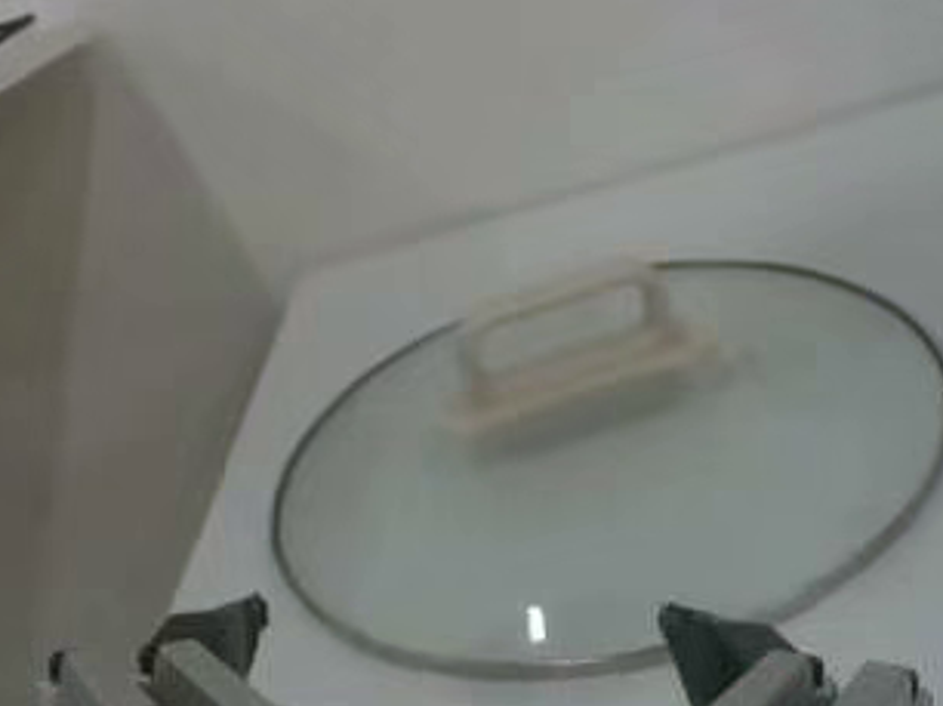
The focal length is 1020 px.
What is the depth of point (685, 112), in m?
0.655
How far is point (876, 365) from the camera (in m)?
0.404
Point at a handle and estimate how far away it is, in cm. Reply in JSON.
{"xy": [651, 349], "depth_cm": 41.0}
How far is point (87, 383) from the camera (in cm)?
77.9
